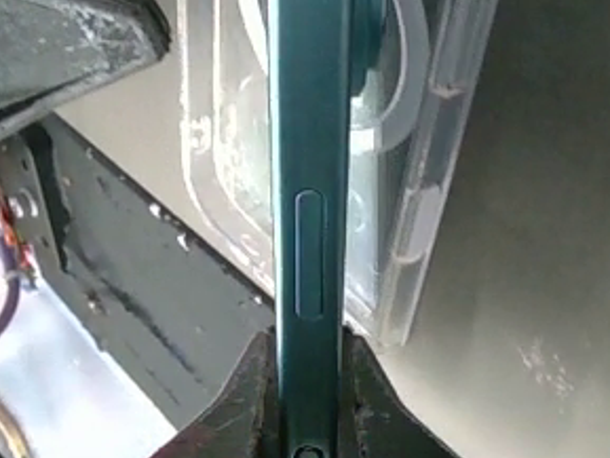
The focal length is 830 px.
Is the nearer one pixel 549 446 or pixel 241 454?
pixel 241 454

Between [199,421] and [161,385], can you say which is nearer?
[199,421]

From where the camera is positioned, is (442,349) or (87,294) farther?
(87,294)

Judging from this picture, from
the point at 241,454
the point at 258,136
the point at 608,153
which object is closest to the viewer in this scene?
the point at 241,454

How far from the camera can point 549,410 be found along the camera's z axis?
0.513 ft

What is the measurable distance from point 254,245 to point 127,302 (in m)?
0.113

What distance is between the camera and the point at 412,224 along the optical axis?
0.166 m

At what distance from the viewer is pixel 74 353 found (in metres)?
0.431

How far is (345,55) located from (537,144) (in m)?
0.065

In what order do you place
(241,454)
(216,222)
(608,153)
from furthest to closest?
(216,222) → (608,153) → (241,454)

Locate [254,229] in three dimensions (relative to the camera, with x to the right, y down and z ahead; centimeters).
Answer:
(-1.3, 0.0, 22.2)

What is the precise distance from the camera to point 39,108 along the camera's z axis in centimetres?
18.8

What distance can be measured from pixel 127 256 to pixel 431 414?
0.503 ft

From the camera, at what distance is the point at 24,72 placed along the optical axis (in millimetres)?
184

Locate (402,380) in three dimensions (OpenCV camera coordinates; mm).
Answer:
(23, 36, 195)

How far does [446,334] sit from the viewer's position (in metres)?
0.173

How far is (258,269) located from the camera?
9.09 inches

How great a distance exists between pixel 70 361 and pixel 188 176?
24.7cm

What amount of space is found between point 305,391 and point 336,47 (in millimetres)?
48

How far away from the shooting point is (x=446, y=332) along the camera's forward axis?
17.3 cm

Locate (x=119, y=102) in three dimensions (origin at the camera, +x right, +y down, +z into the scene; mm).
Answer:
(-58, -40, 261)

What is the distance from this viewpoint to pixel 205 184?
23.4cm

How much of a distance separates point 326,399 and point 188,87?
0.131m
